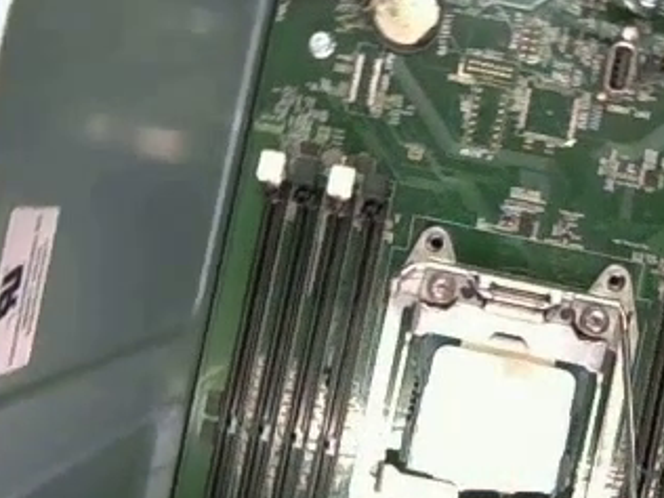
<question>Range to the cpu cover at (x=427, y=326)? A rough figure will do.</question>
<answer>10 inches</answer>
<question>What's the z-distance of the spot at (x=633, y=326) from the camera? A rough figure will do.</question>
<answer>10 inches</answer>
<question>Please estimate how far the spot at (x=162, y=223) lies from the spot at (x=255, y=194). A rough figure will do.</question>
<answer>2 inches</answer>
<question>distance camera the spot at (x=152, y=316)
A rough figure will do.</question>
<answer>9 inches</answer>
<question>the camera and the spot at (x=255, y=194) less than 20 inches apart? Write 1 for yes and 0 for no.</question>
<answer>1</answer>
